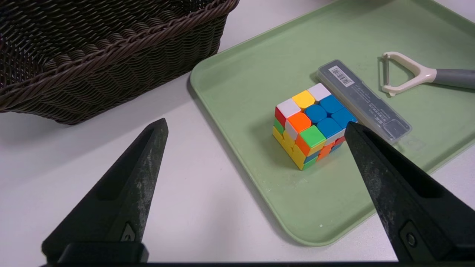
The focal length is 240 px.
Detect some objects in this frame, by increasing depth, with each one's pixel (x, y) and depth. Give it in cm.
- rubik's cube: [310, 125], 21.9 cm
- black wicker basket: [70, 62], 21.9 cm
- gray plastic case: [370, 110], 26.8 cm
- white vegetable peeler: [421, 76], 29.0 cm
- green tray: [241, 86], 31.7 cm

